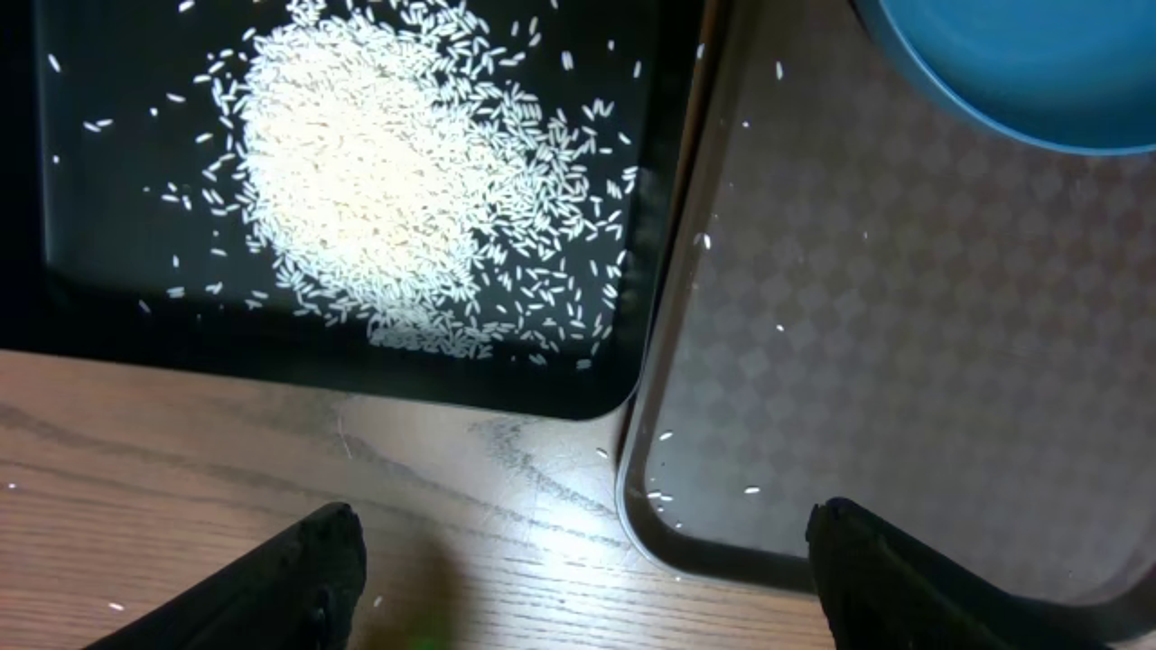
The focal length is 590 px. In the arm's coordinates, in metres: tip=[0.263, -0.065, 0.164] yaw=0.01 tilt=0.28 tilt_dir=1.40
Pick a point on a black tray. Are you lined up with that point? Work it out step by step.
Black tray: at (85, 255)
Where the gripper would land: (560, 331)
Gap right in the image ≈ -0.206 m
Gap up in the image ≈ 0.033 m
Image right, in the arm's axes = (cos(yaw), sin(yaw)) = (cos(0.01), sin(0.01)) = (1.000, 0.010)
Image up, in the arm's axes = (-sin(yaw), cos(yaw)) = (-0.010, 1.000)
Move = gap right × image right + gap up × image up = -0.206 × (1.000, 0.010) + 0.033 × (-0.010, 1.000) = (-0.206, 0.031) m
Goal = tip + move = (0.263, -0.065) + (-0.206, 0.031) = (0.057, -0.034) m
Distance to move = √((-0.206)² + 0.031²) = 0.208 m
Lined up (within 0.02 m)? 0.208 ≥ 0.02, so no
